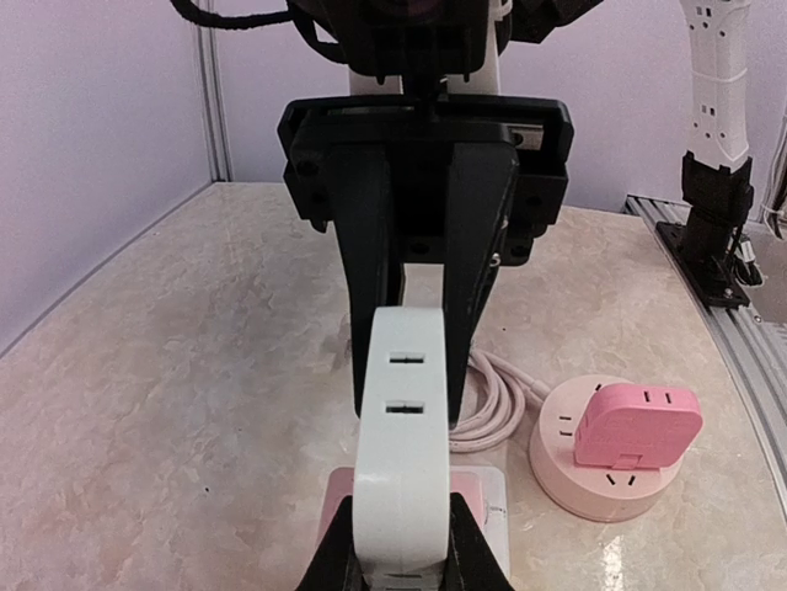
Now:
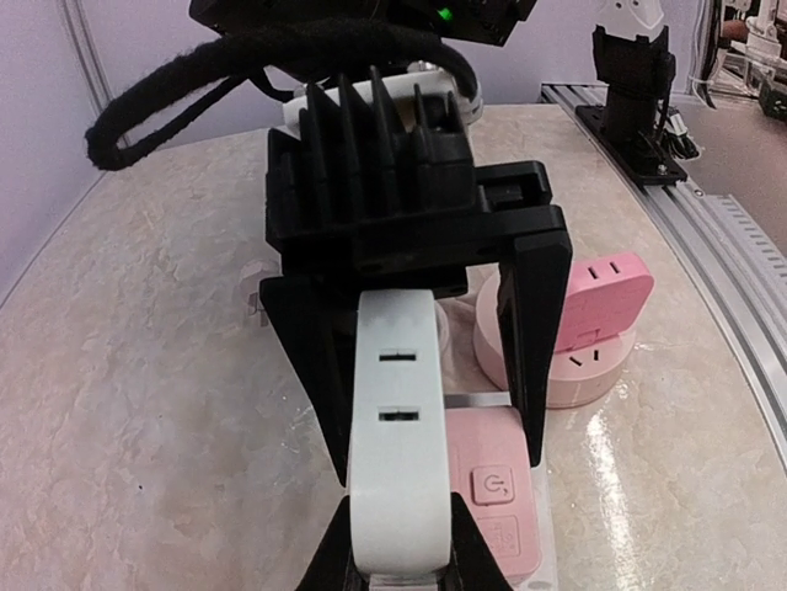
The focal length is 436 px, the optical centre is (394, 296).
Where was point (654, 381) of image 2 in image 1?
[698, 481]
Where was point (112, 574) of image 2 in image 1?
[157, 563]
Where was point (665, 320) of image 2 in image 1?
[714, 430]
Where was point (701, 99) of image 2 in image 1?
[770, 228]
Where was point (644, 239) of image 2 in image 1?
[705, 355]
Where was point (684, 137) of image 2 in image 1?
[751, 264]
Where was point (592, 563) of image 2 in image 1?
out of view
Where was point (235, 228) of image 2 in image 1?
[334, 274]
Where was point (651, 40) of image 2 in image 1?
[732, 171]
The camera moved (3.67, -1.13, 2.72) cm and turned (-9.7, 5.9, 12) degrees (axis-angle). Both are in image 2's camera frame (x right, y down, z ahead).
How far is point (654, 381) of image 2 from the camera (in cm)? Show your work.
In image 1: (698, 481)
Lens distortion: too large to triangulate
Depth ≈ 23.6 cm
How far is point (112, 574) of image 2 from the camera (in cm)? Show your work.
In image 1: (157, 563)
Lens distortion: too large to triangulate
Depth ≈ 17.6 cm
